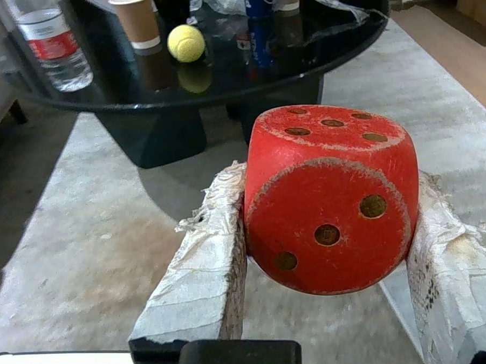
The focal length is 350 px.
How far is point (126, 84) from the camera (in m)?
0.612
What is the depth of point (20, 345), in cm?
73.1
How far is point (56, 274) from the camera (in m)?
0.856
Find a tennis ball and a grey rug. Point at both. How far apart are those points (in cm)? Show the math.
Tennis ball: at (185, 38), depth ≈ 61.6 cm
Grey rug: at (84, 268), depth ≈ 86.0 cm
Gap in the image plane ≈ 56.4 cm
Depth gap = 86.0 - 61.6 = 24.4 cm
Total distance = sqrt(gap in the image plane^2 + depth gap^2) = sqrt(56.4^2 + 24.4^2) = 61.5 cm
